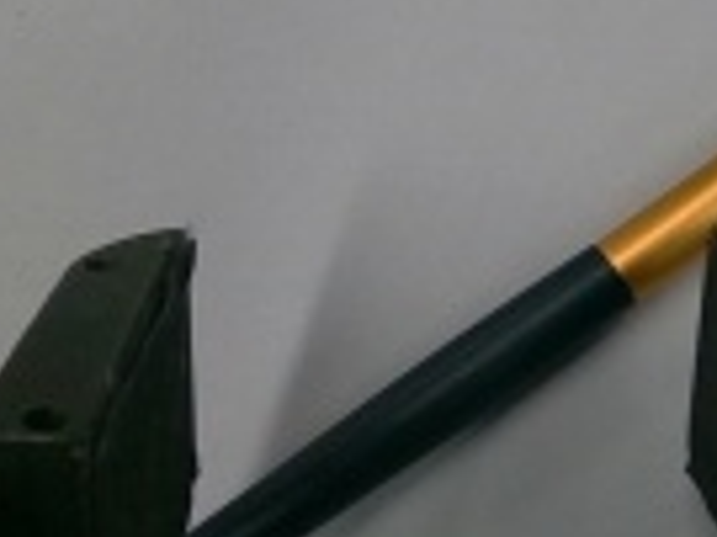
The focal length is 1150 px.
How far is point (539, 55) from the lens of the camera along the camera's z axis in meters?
0.129

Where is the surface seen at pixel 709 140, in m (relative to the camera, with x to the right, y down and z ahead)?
(0.037, -0.013, 0.122)

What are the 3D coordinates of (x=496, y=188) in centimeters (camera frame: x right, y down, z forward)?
(1.5, -0.9, 12.7)

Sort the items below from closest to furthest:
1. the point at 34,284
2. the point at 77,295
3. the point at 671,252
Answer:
1. the point at 77,295
2. the point at 671,252
3. the point at 34,284

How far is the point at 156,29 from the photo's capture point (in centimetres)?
14.1

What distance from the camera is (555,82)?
0.128 meters

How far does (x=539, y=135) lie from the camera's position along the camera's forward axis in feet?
0.416

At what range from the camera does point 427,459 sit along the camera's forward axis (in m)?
0.122

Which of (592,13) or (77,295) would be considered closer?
(77,295)

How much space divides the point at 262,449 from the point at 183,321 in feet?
0.109

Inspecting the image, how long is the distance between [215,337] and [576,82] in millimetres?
49

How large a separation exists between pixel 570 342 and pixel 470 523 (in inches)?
0.84

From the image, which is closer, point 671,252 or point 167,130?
point 671,252

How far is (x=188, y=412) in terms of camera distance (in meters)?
0.107

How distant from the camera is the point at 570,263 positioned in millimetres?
119

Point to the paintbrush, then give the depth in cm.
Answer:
(586, 289), 11.7 cm

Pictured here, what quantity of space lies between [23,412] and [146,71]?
7.6 cm

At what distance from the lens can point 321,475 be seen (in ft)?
0.396
